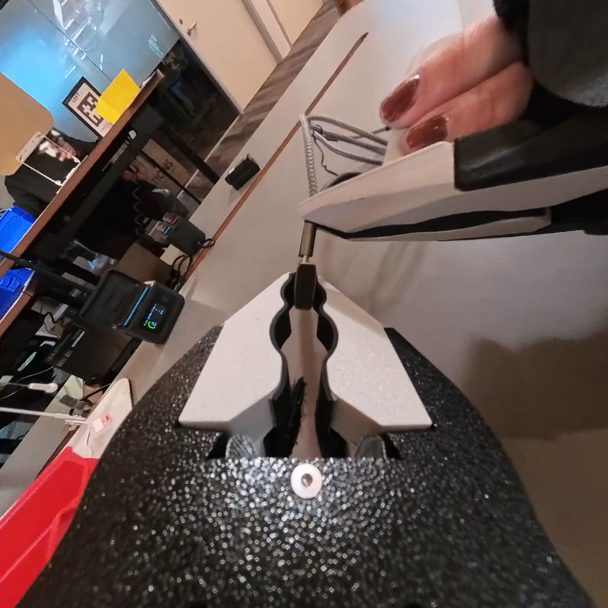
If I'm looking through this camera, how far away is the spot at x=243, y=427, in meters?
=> The spot at x=243, y=427 sits about 0.065m away.
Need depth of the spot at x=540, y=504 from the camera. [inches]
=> The depth is 4.2in.
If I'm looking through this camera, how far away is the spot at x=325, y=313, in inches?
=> Looks like 4.0in.
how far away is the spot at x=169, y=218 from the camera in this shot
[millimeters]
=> Approximately 431mm.
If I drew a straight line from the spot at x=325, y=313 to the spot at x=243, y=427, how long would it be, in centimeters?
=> 5.3cm or so.
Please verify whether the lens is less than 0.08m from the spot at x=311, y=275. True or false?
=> False.
